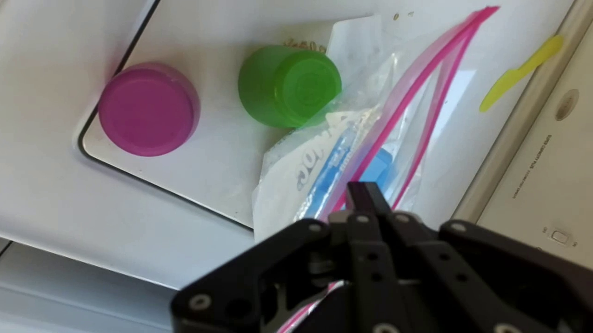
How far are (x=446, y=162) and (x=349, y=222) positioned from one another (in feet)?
1.226

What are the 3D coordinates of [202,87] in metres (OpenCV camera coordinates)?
(-0.084, -0.071, 0.307)

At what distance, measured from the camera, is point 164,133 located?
0.742 feet

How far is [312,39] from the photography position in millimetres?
333

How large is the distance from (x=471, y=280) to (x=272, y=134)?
0.271m

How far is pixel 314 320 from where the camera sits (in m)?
0.083

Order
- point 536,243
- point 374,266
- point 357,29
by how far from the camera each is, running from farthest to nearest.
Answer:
point 536,243
point 357,29
point 374,266

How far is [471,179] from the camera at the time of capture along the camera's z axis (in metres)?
0.480

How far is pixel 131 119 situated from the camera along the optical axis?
0.217m

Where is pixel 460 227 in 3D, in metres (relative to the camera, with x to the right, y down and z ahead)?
(0.057, 0.021, 0.118)

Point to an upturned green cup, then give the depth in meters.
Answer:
(291, 85), 0.246 meters

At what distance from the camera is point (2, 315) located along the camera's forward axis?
28.9 centimetres

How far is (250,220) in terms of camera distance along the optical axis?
0.358 meters

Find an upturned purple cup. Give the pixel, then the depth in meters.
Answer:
[149, 108], 0.219 meters

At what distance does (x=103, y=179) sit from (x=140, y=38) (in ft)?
0.405

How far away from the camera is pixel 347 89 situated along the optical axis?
35.9 centimetres

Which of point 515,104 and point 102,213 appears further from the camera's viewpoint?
point 515,104

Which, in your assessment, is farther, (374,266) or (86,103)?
(86,103)

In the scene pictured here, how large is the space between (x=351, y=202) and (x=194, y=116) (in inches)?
5.45
